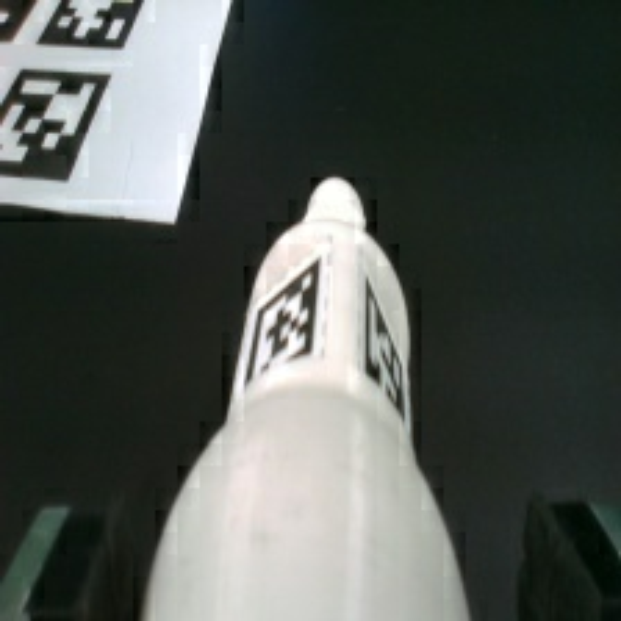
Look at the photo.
Between the surface at (561, 497) and the surface at (605, 275), the lens is nearest to the surface at (561, 497).
The surface at (320, 167) lies at a distance from the surface at (56, 467) of about 11.5cm.
The surface at (65, 375) is at a depth of 14.5cm.
The surface at (20, 395) is at a depth of 14.3cm.
Between the surface at (514, 142) and the surface at (56, 467), the lens is nearest to the surface at (56, 467).
The picture puts the surface at (320, 167) at a depth of 18.7cm.
Taking depth into account, the surface at (605, 275) and the surface at (514, 142) are 5.1cm apart.
